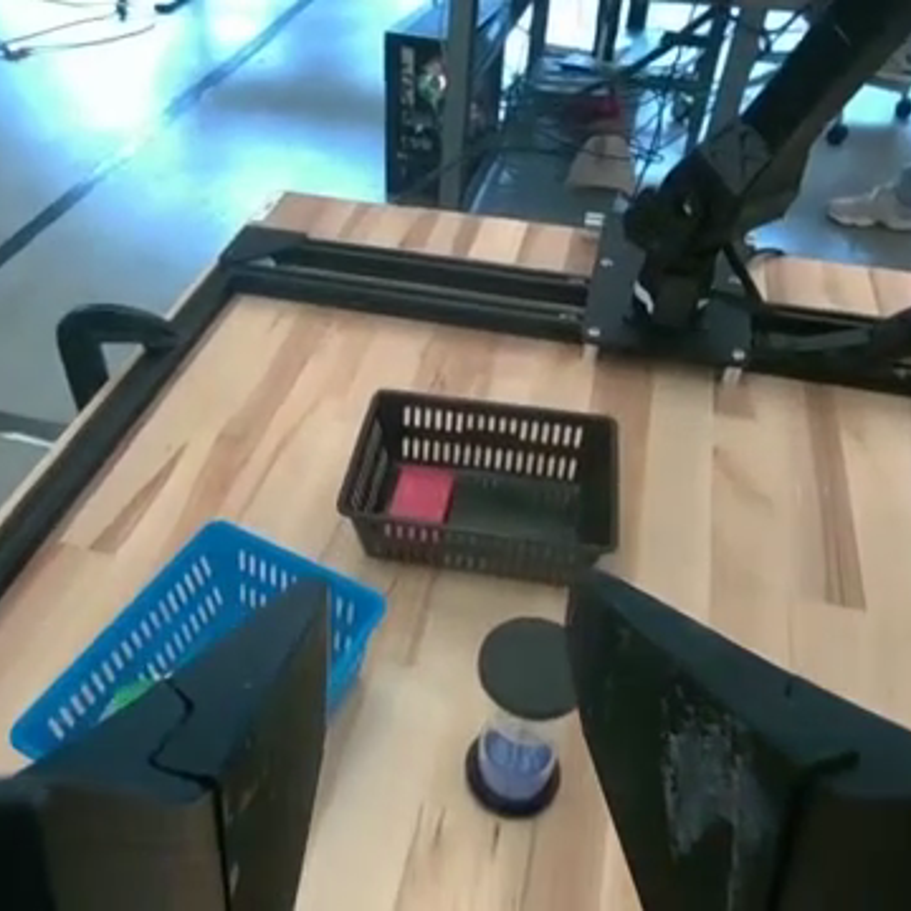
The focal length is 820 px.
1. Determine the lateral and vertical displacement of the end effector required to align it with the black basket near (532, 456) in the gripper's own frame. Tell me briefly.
You'd move 8.6 centimetres to the right and 12.2 centimetres down.
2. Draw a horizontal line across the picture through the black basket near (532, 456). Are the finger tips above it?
No.
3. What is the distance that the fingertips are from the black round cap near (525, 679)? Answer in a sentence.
Distance from the claw tips to the black round cap near (525, 679) is estimated at 23.5 centimetres.
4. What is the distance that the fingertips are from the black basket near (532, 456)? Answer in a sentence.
Distance from the claw tips to the black basket near (532, 456) is estimated at 43.4 centimetres.
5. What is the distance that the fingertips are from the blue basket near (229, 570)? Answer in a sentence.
Distance from the claw tips to the blue basket near (229, 570) is estimated at 36.3 centimetres.
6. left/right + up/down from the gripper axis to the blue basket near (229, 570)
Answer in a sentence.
Move the gripper 9.7 centimetres to the left and 15.7 centimetres down.
